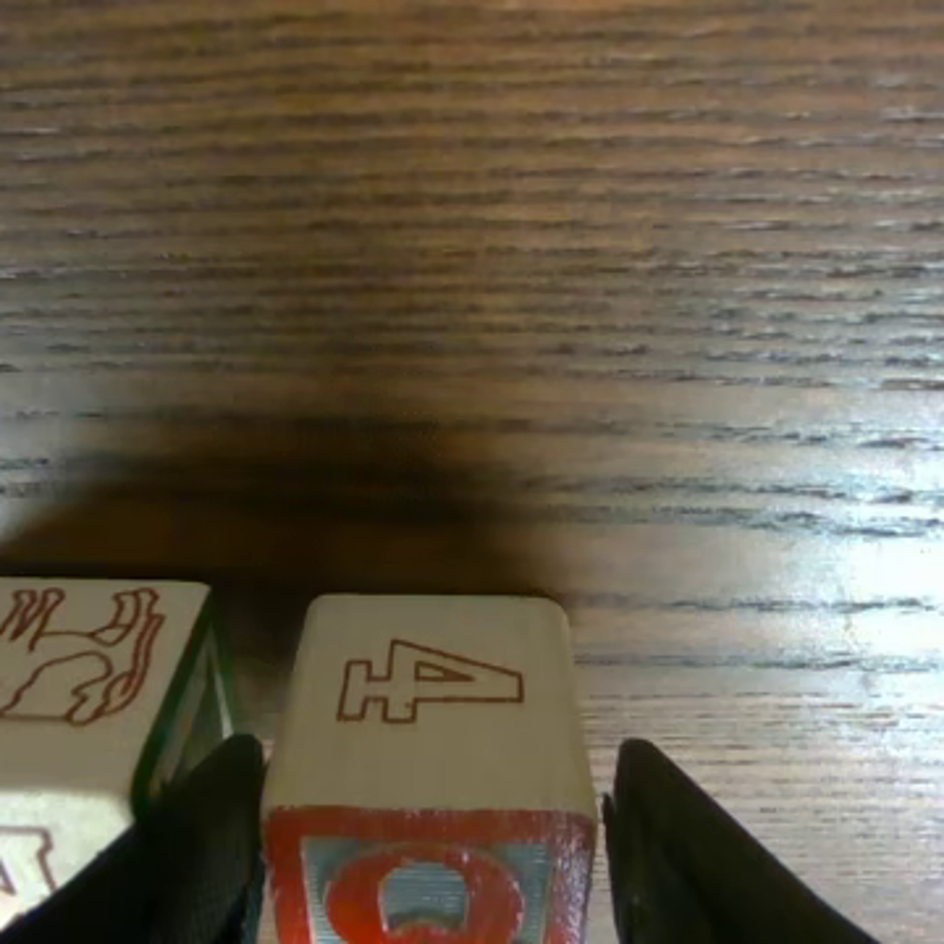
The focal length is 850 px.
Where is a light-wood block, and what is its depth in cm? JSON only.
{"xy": [428, 798], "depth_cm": 7.2}
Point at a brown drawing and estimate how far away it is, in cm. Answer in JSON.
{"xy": [43, 672], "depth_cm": 8.5}
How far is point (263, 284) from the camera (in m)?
0.08
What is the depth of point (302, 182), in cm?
7.9
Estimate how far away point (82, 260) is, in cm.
8.3
